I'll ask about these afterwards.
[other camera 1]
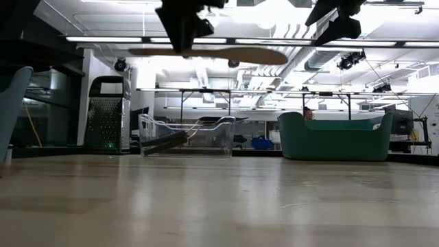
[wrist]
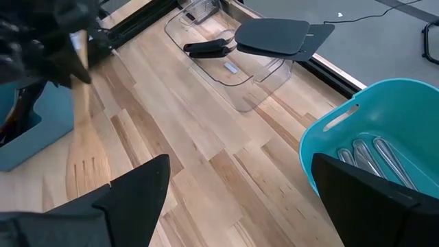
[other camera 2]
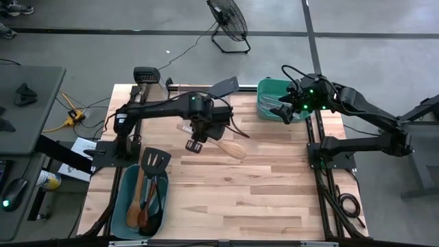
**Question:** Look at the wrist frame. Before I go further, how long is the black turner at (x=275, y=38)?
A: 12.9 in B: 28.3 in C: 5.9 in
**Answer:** C

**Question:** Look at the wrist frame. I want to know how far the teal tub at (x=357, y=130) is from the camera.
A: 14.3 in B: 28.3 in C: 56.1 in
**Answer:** A

